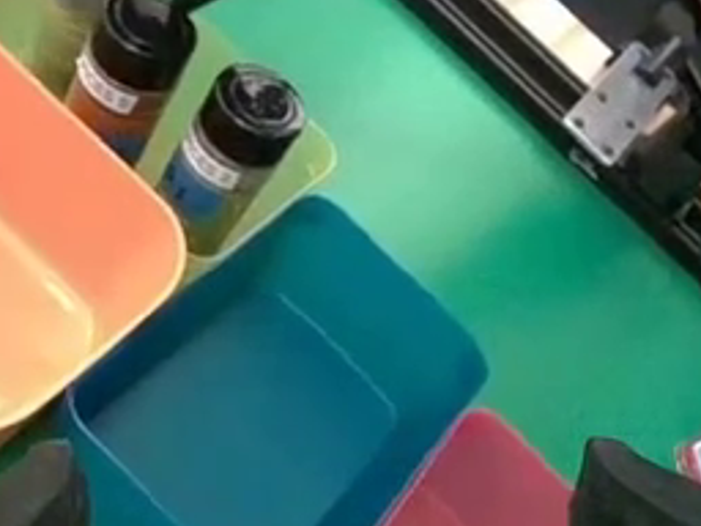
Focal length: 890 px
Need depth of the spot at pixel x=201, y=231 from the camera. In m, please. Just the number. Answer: 0.431
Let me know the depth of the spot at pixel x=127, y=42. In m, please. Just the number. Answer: 0.380
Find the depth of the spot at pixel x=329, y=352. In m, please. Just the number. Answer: 0.478
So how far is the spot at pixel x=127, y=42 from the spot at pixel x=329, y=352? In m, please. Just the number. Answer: 0.192
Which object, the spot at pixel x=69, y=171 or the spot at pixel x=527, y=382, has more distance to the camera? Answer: spot at pixel x=527, y=382
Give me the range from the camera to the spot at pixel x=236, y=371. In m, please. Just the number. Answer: 0.441
